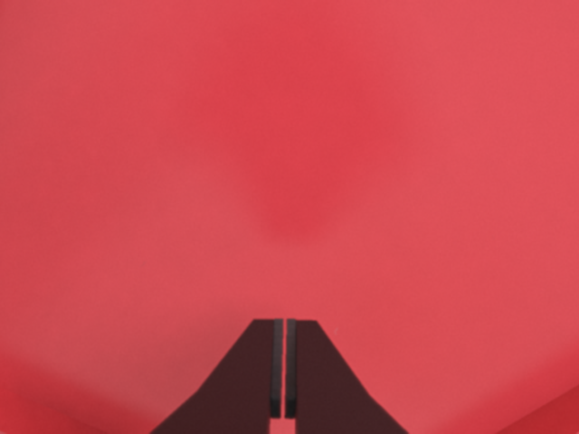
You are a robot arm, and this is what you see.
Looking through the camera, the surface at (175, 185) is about 143 millimetres away.
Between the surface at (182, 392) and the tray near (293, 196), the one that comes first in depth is the tray near (293, 196).
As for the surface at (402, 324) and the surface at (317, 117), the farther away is the surface at (402, 324).
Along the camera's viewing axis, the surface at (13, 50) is 124 millimetres out.
